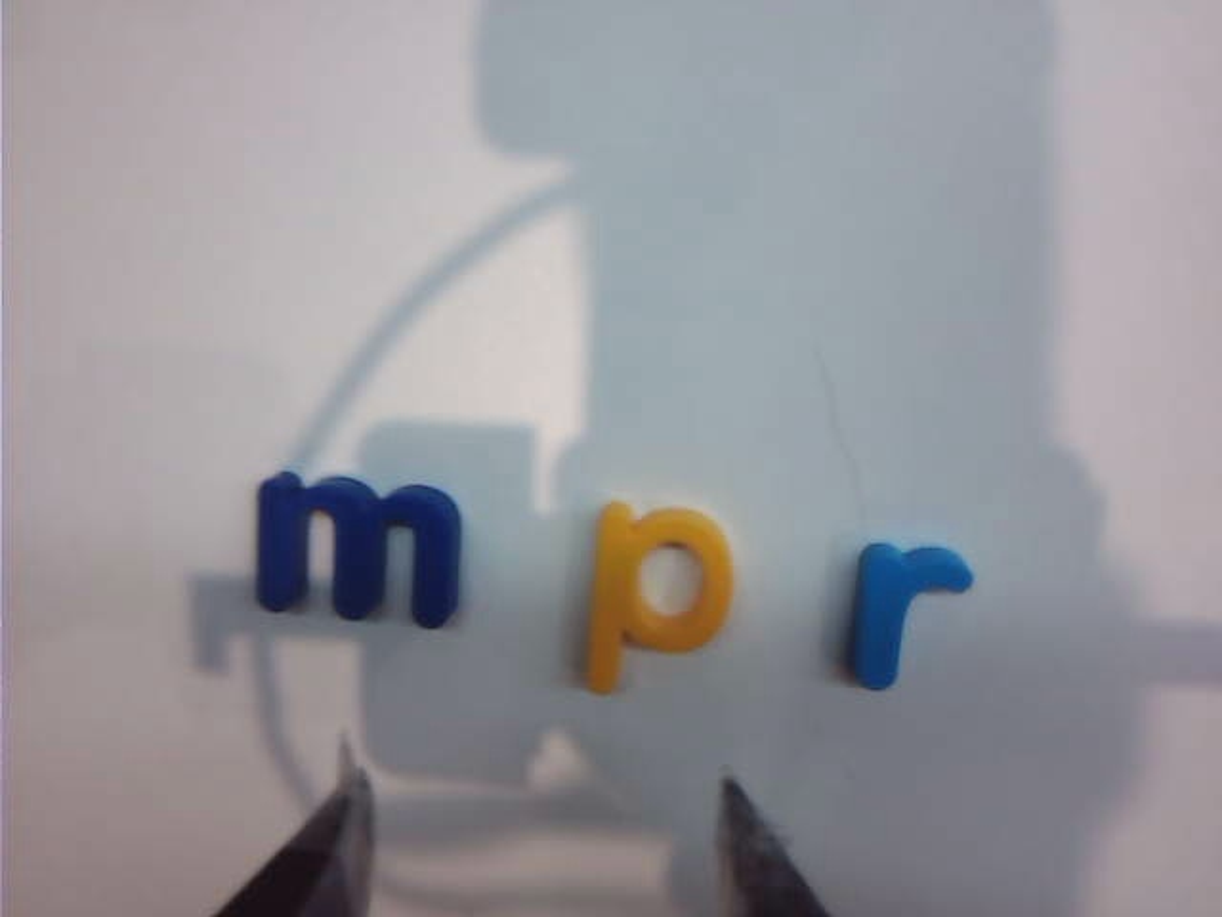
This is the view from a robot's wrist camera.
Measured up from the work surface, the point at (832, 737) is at 0.0 centimetres.
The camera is 14.0 centimetres above the work surface.
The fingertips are 5.4 centimetres off the work surface.
